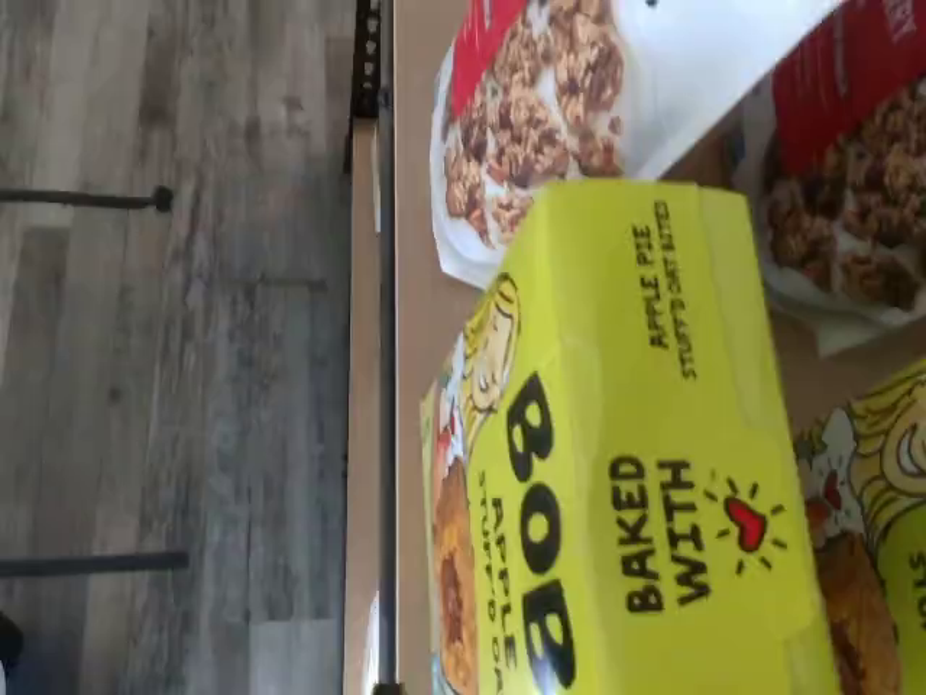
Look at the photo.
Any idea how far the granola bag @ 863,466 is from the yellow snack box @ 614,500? Approximately 13.1 cm
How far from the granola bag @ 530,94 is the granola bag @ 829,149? Approximately 12.2 cm
